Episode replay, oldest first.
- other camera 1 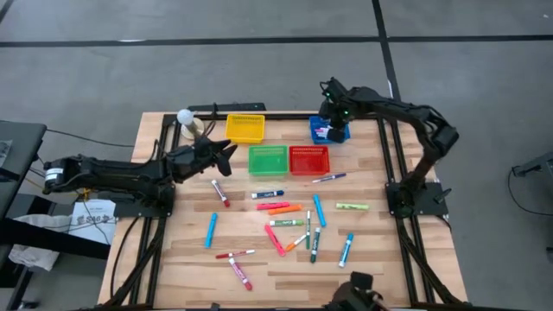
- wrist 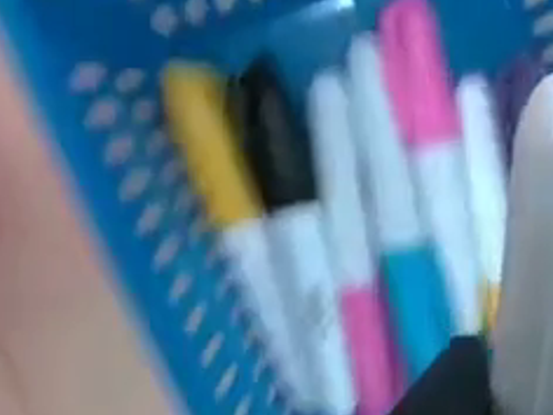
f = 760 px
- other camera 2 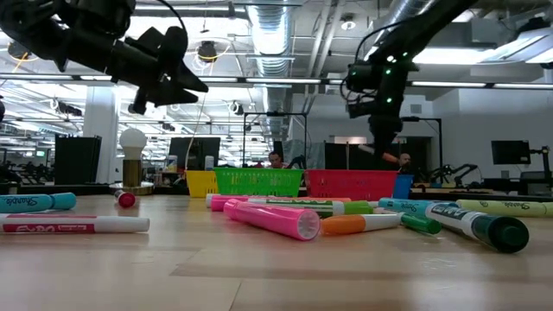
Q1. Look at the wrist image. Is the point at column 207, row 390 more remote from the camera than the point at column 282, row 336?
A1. no

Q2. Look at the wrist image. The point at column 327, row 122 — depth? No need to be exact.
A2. About 183 mm.

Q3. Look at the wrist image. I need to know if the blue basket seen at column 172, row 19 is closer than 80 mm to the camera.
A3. no

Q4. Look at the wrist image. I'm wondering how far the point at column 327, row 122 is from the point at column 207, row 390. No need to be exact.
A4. About 69 mm.

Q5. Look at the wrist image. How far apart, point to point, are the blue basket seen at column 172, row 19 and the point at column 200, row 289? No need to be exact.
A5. Looks like 58 mm.

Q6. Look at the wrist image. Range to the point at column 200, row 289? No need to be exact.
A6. Close to 163 mm.

